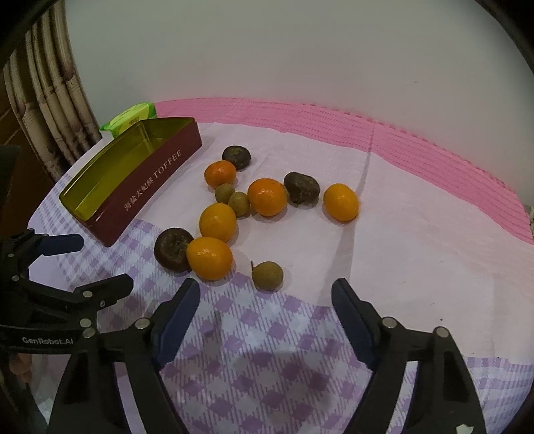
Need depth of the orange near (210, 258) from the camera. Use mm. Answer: 160
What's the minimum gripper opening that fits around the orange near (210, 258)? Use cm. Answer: 4.0
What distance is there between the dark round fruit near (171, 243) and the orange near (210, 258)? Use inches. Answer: 1.8
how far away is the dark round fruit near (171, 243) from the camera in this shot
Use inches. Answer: 6.9
